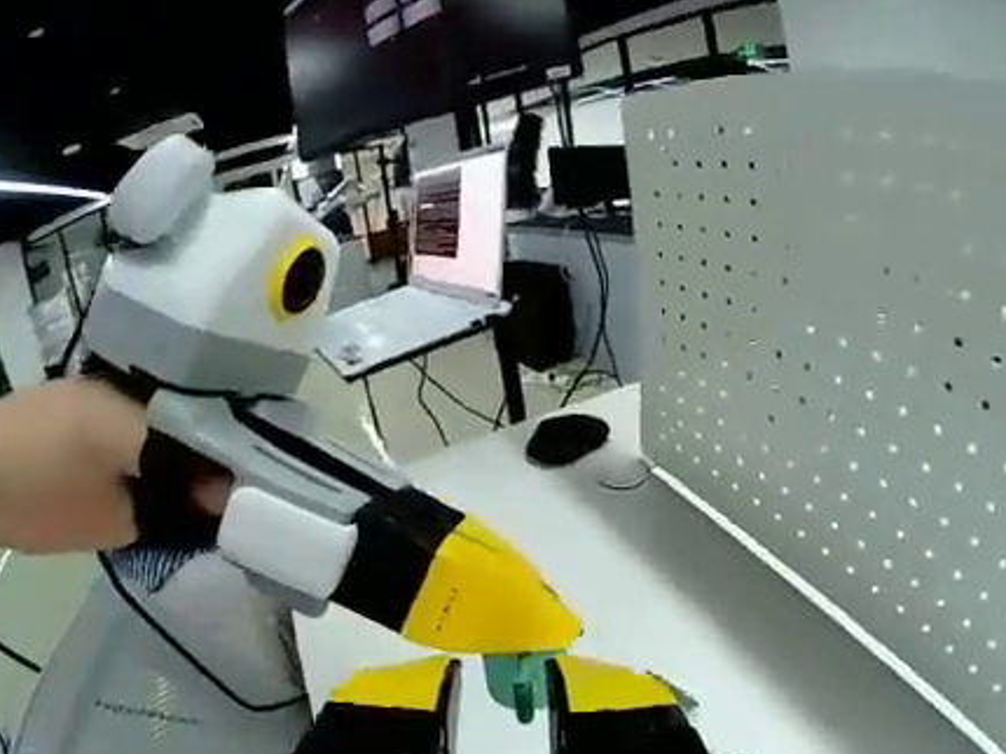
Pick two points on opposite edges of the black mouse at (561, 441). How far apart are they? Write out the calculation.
Real size ≈ 8.7 cm
Edges: (529, 441), (604, 441)
Apparent size = 604 - 529 = 75 px
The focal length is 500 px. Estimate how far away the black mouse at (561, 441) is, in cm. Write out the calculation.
Depth = focal length × real size / apparent size = 500 × 8.7 / 75 = 58.0 cm
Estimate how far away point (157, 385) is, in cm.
11.9
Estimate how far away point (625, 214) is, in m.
2.864
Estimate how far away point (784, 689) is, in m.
0.262
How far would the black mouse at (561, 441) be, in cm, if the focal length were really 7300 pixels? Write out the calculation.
Depth = focal length × real size / apparent size = 7300 × 8.7 / 75 = 846.8 cm
